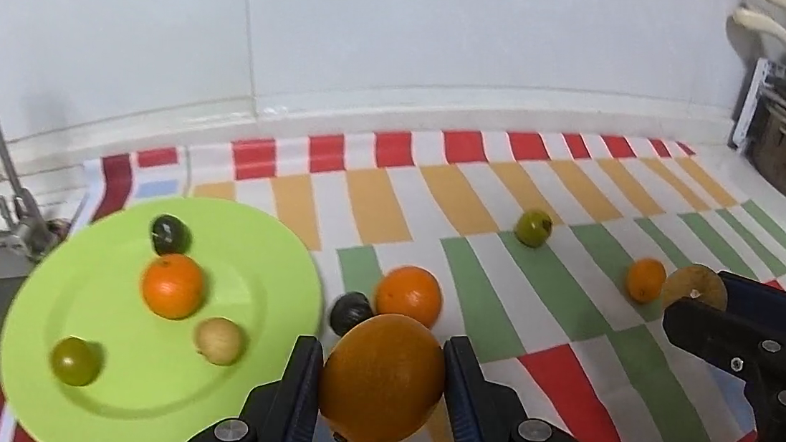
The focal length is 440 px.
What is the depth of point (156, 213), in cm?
31.1
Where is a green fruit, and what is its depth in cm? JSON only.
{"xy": [74, 359], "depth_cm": 19.4}
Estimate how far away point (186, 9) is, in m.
0.321
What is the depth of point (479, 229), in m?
0.342
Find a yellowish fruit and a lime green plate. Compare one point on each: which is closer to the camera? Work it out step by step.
Yellowish fruit: at (385, 375), depth ≈ 10.2 cm
Lime green plate: at (154, 395), depth ≈ 20.7 cm
Comparison: 10.2 < 20.7
Closer: yellowish fruit
